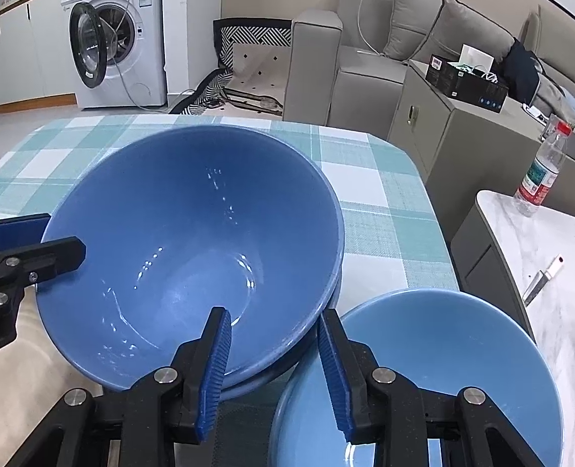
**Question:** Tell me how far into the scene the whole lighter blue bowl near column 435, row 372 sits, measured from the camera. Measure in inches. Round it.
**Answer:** I'd say 7 in.

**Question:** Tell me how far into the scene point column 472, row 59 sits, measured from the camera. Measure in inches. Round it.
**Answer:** I'd say 26 in.

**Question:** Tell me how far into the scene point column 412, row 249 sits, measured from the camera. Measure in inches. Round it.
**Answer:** I'd say 12 in.

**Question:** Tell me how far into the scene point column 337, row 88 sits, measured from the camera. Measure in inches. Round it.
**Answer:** I'd say 44 in.

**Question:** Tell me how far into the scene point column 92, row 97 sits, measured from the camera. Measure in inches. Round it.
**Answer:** I'd say 54 in.

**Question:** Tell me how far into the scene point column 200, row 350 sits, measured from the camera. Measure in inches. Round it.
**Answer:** I'd say 3 in.

